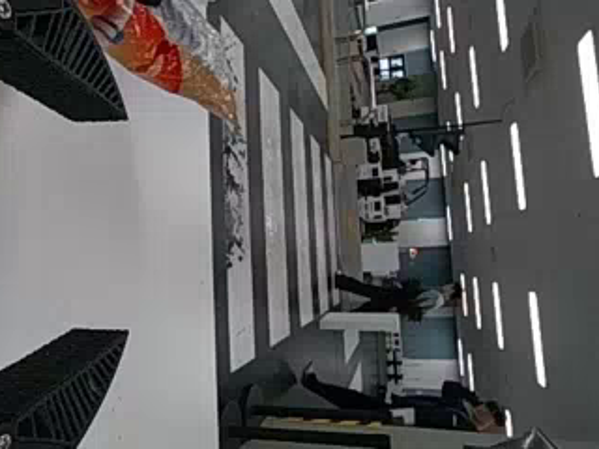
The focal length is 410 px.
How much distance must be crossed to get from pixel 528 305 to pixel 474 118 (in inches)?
177.07

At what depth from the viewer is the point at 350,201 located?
774.1 cm

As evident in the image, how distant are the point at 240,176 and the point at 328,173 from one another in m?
3.527

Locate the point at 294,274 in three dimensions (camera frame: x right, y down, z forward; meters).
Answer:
(-0.053, 0.474, 3.905)

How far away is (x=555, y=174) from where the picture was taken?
468.4 cm

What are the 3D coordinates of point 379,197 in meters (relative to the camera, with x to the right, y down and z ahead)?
(1.754, -0.608, 9.230)

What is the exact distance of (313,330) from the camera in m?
4.500

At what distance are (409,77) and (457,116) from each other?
69.14 inches

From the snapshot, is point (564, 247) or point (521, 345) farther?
point (521, 345)

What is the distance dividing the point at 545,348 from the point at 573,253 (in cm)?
175.9

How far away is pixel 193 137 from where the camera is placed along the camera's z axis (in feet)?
1.918

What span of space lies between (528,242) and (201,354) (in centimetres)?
623.3

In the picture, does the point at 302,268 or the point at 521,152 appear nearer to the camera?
the point at 302,268

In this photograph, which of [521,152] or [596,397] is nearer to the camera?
[596,397]

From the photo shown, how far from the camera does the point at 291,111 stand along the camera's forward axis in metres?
4.253

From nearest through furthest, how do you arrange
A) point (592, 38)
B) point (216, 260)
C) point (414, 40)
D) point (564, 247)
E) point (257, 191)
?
point (216, 260) < point (257, 191) < point (592, 38) < point (564, 247) < point (414, 40)

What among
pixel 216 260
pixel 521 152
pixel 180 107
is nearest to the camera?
pixel 180 107

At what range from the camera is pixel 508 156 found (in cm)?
646.2

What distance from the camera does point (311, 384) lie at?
4204 mm

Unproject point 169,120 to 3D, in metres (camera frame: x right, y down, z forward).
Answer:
(-0.172, -0.137, 0.523)

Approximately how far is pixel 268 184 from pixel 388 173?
22.793 ft

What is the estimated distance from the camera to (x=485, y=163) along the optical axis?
8.047m

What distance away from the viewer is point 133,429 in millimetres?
406
